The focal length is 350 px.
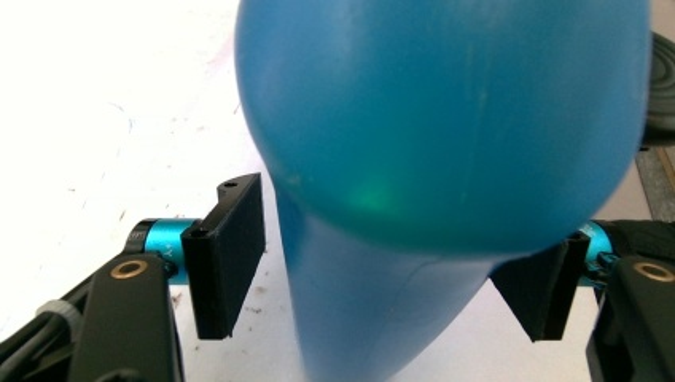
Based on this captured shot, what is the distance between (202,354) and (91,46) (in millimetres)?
270

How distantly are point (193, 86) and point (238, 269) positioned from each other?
0.223 m

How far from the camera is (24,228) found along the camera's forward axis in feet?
0.635

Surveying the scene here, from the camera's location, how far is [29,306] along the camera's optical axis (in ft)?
0.560

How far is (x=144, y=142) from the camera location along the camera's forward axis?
0.767ft

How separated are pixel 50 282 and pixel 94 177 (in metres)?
0.068

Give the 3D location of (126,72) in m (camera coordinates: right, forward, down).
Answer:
(-0.167, 0.271, -0.094)

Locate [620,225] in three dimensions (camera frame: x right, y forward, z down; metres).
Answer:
(0.067, 0.081, 0.008)

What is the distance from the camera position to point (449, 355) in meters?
0.174

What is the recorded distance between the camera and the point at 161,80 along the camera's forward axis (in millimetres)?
269

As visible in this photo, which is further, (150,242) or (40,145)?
(40,145)

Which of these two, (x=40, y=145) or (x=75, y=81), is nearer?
(x=40, y=145)

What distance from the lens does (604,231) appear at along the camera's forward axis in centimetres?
7.8

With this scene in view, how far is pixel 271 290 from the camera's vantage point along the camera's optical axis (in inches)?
7.27

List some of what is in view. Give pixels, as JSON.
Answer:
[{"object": "bottle", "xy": [444, 120]}]

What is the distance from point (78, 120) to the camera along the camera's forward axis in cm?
24.1

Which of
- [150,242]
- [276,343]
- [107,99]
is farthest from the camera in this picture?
[107,99]

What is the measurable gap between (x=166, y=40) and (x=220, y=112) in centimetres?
10.3
